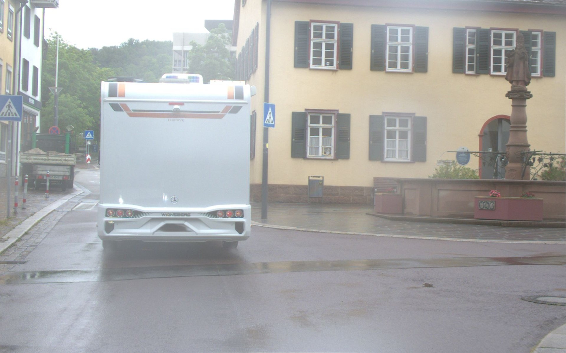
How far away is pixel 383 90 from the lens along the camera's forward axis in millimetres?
34529

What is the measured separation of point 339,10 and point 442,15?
362 centimetres

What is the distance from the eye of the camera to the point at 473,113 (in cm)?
3485

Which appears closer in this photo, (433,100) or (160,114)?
(160,114)

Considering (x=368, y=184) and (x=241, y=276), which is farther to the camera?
(x=368, y=184)

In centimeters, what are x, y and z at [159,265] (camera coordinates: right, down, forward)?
(-173, 131, 1434)

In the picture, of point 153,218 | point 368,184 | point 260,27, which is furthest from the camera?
point 260,27

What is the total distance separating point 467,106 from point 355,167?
4464 mm

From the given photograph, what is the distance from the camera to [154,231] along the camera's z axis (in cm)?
1442

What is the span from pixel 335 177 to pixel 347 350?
85.8 feet

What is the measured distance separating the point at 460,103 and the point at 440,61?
1606mm

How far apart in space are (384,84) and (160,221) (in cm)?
2113

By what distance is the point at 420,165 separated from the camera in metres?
34.6

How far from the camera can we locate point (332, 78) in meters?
34.3

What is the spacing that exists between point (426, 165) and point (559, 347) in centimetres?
2704

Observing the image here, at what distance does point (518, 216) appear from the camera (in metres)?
22.7

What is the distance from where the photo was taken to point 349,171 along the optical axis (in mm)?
34296

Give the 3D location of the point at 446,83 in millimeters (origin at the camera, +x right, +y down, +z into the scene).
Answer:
(5698, -3049, 34786)

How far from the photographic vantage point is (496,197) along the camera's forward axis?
23.1 meters

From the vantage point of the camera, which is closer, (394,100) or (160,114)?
(160,114)

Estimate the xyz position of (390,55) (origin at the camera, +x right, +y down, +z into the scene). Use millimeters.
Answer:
(3747, -3997, 34504)

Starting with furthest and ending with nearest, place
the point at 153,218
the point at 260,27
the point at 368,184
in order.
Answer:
the point at 260,27 > the point at 368,184 > the point at 153,218

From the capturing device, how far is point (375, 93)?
34486 millimetres
